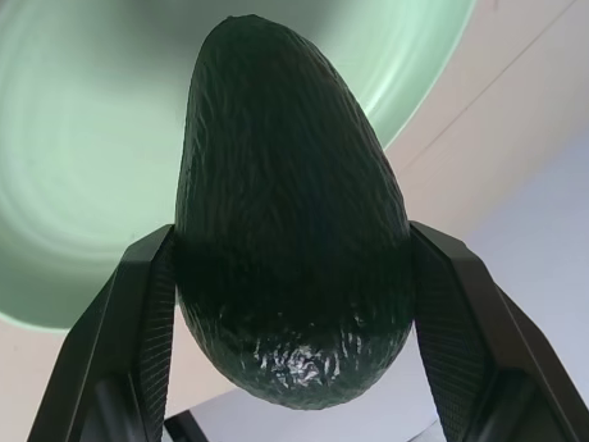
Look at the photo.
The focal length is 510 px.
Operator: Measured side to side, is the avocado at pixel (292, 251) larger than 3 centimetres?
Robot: Yes.
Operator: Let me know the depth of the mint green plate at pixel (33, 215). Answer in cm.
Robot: The mint green plate at pixel (33, 215) sits about 17 centimetres away.
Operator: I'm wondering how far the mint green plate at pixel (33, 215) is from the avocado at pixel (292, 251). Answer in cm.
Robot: 10 centimetres or so.
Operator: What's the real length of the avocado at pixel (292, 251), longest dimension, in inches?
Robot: close to 3 inches
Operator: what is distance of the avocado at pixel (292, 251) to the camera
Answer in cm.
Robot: Looks like 10 centimetres.
